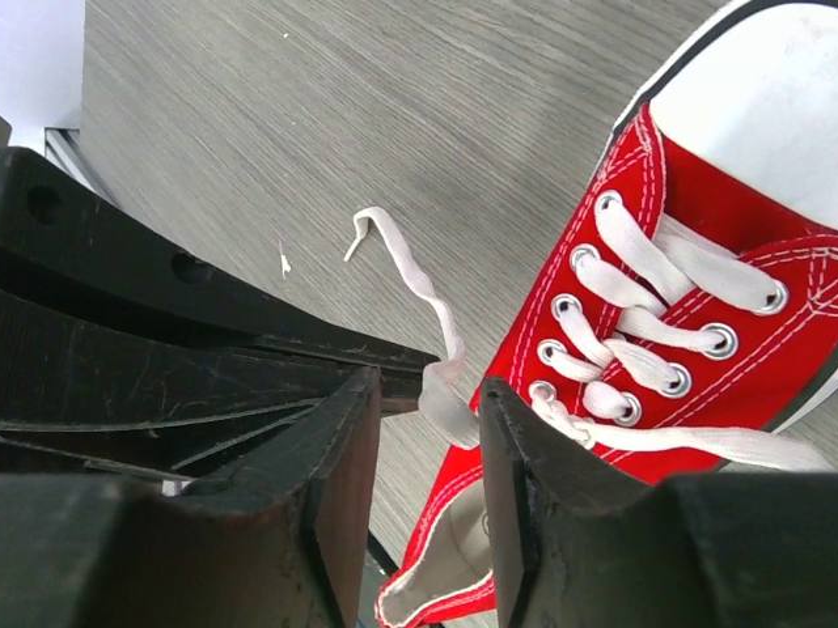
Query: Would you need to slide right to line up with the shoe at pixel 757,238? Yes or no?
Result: Yes
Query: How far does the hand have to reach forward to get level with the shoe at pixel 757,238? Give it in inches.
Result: 0.8
